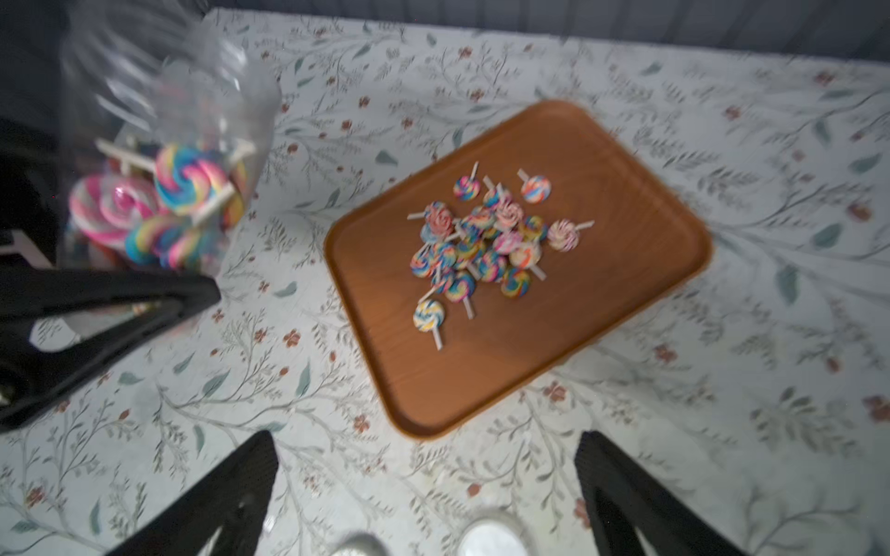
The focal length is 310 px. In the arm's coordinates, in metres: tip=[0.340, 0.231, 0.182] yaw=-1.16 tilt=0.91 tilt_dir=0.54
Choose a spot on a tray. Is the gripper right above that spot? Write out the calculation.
Tray: pixel (577, 337)
Going straight down, the gripper lands at: (466, 438)
Offset right in the image: about 0.094 m
Offset up in the image: about 0.070 m
Image right, in the arm's axes = (cos(yaw), sin(yaw)) = (cos(-1.16), sin(-1.16)) = (0.399, -0.917)
Image up, in the arm's axes = (-sin(yaw), cos(yaw)) = (0.917, 0.399)
Move = offset right * image right + offset up * image up = 0.094 * (0.399, -0.917) + 0.070 * (0.917, 0.399) = (0.102, -0.058) m
Target = tip + move = (0.340, 0.231) + (0.102, -0.058) = (0.442, 0.173) m
Length of the move = sqrt(0.102^2 + (-0.058)^2) = 0.117 m
Lined up (within 0.02 m)? 0.117 >= 0.02, so no
